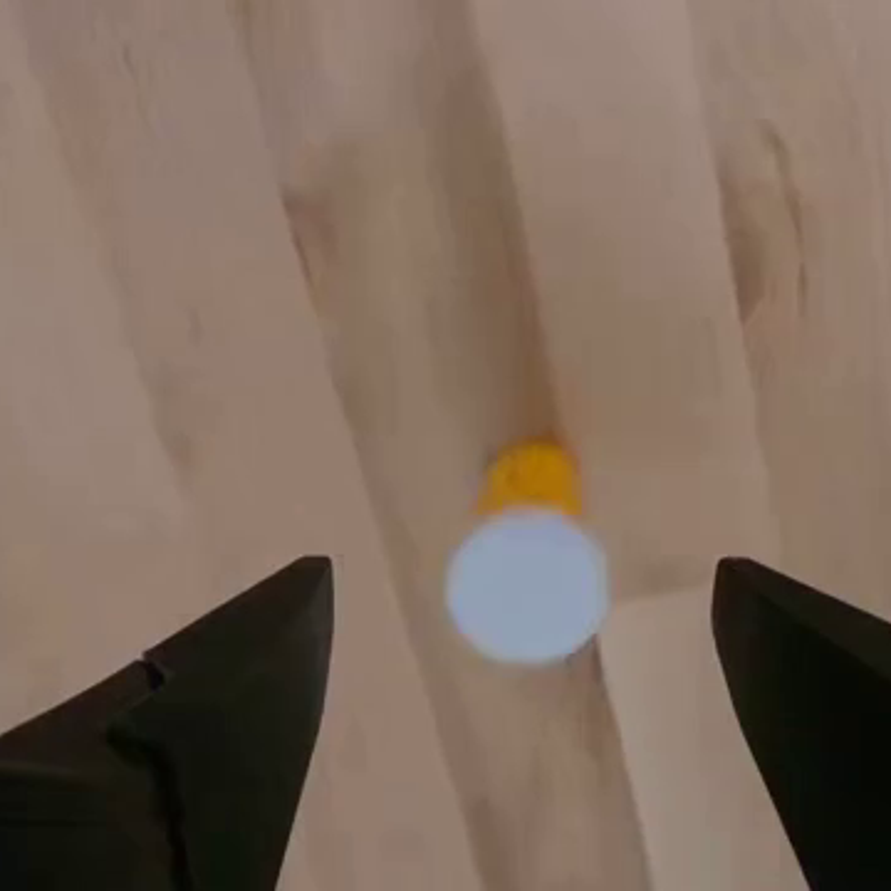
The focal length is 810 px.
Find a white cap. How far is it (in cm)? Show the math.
Position in the image: (530, 587)
Edges: (446, 586), (607, 586)
Span in the image = 607 - 446 = 161 px
Real span ≈ 2.6 cm
Depth = focal length × real span / span in the image = 810 × 2.6 / 161 = 13.1 cm
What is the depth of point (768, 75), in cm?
16.0
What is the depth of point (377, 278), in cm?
17.8
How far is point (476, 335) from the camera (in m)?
0.179
